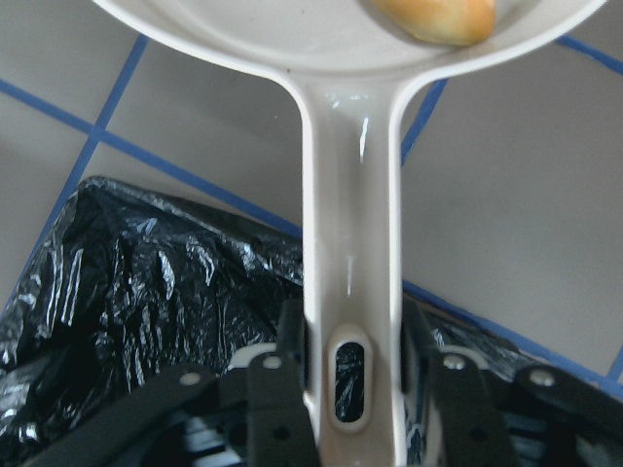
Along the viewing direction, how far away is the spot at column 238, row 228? It's roughly 35.8 cm from the lens.
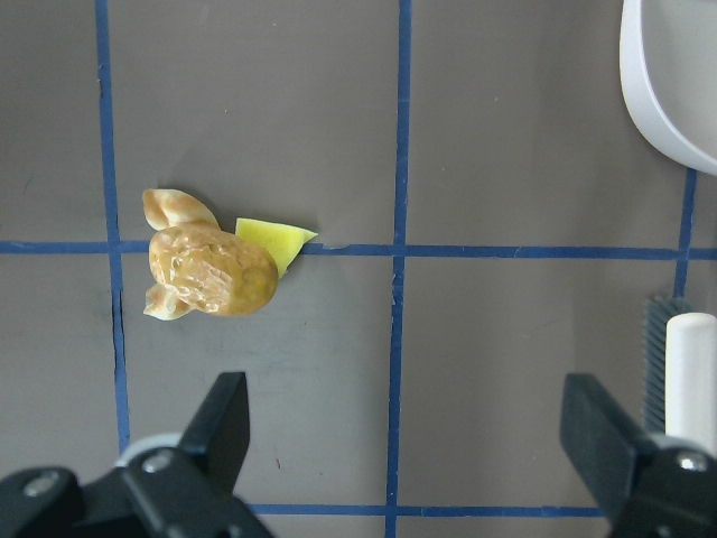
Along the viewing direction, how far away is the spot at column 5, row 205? It's roughly 42.5 cm from the lens.
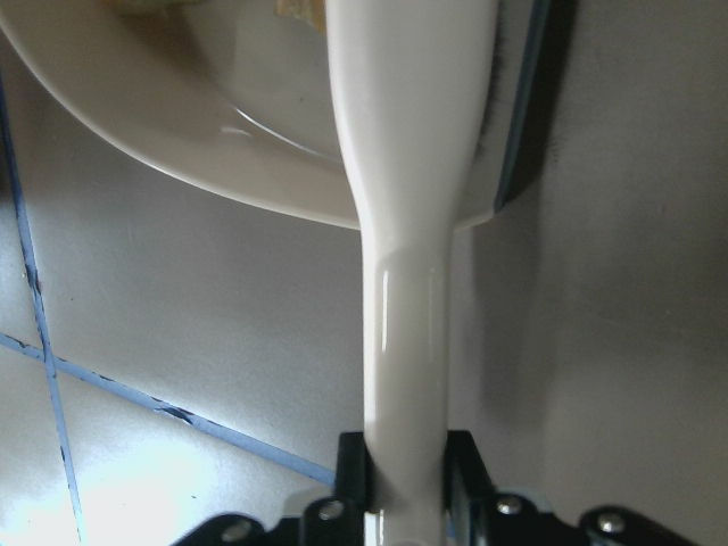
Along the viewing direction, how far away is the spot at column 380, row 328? It's roughly 14.1 cm from the lens.
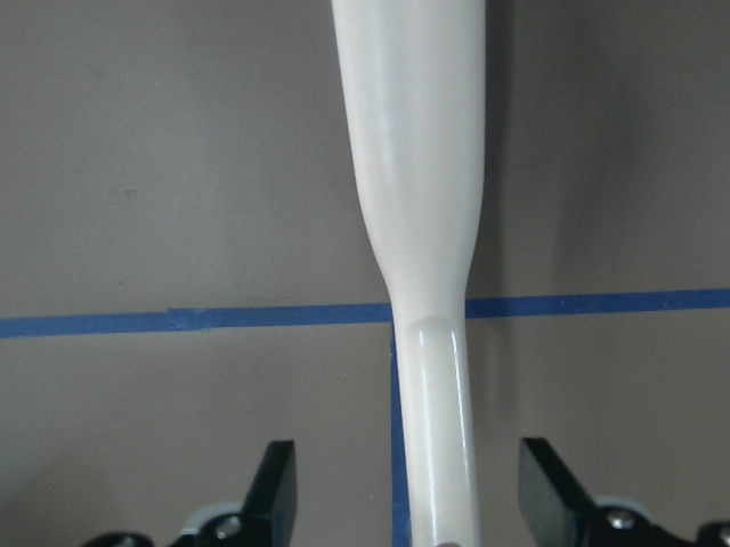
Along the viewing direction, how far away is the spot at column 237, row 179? It's roughly 20.3 cm from the lens.
